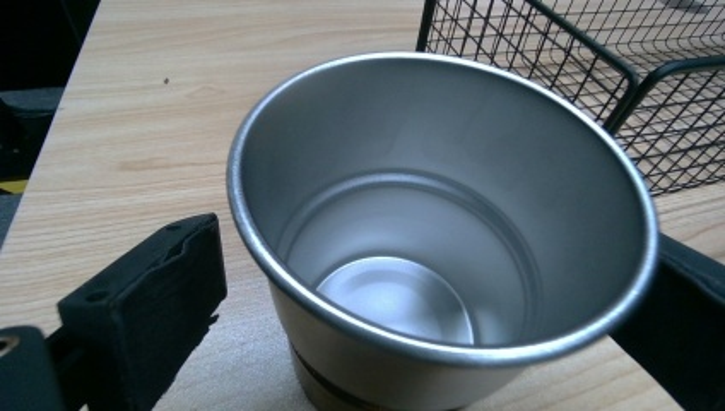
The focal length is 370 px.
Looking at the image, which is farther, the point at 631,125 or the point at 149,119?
the point at 631,125

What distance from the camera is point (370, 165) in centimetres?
11.3

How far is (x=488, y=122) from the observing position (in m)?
0.10

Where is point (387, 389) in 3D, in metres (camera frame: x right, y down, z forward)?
(0.004, 0.028, 0.057)

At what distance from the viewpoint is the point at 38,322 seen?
127 millimetres

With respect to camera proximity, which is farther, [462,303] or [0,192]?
[0,192]

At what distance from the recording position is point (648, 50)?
1.010ft

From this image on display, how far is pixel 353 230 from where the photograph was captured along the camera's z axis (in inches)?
4.99

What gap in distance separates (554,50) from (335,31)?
0.571 feet

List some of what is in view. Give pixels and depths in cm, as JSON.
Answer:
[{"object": "steel cup", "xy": [440, 232], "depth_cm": 12.5}]

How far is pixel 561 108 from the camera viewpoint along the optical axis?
0.276 ft

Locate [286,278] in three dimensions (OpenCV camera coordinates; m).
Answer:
(-0.010, 0.009, 0.048)

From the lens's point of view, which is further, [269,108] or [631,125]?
[631,125]

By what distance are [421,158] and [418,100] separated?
1.9cm

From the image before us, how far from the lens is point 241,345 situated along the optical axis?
12.7cm

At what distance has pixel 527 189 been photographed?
0.10 m

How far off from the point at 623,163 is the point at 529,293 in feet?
0.14
